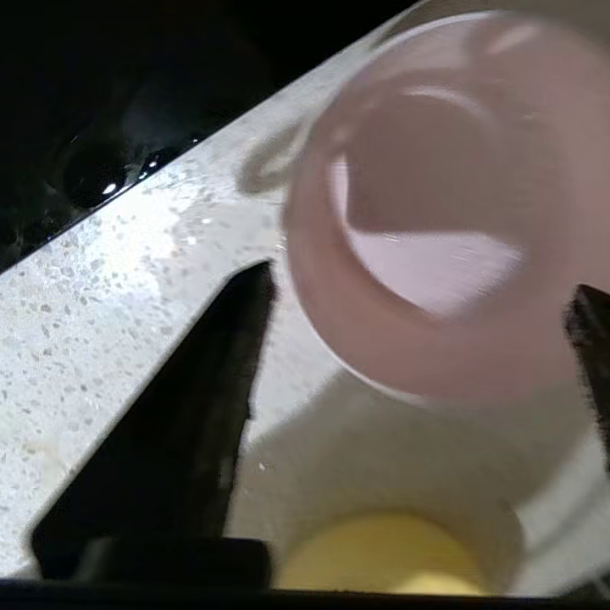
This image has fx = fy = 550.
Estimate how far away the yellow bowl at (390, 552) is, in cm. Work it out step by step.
Real size ≈ 9.2 cm
Edge pixels: (292, 550), (475, 555)
Size in the image = √((475 − 292)² + (555 − 550)²) = 183 px
Distance = focal length × real size / size in the image = 550 × 9.2 / 183 = 27.7 cm
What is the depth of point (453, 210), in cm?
21.3
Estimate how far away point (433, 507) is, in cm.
26.7
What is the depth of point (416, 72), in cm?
19.1
